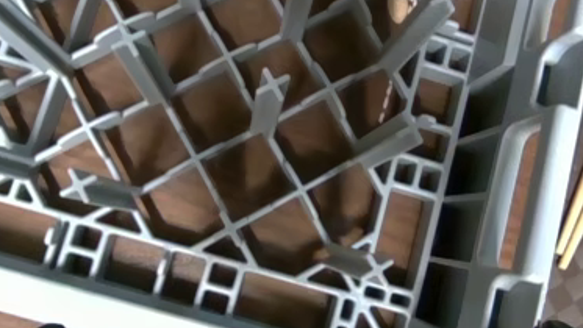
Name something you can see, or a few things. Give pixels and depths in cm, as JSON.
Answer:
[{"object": "grey rack", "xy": [266, 124], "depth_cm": 24.5}]

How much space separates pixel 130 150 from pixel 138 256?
0.180ft

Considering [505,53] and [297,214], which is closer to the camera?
[505,53]

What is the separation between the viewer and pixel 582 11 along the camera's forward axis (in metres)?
0.19

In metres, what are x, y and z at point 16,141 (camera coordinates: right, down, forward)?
(-0.138, -0.011, 0.255)

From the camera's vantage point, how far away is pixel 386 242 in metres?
0.27

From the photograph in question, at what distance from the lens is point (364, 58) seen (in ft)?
0.92

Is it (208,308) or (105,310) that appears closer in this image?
(105,310)

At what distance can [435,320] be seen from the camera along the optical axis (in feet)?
0.83

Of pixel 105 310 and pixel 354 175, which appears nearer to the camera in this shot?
pixel 105 310

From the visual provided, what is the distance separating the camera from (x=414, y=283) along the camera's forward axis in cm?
25.9

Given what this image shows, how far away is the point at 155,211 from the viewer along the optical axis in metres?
0.26

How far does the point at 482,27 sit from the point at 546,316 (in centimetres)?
16.2

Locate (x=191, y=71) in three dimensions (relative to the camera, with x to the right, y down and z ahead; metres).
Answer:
(-0.053, -0.049, 0.272)

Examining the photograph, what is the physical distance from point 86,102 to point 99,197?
0.10 m

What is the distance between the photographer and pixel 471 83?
269 millimetres

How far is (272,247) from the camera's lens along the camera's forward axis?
0.869 feet
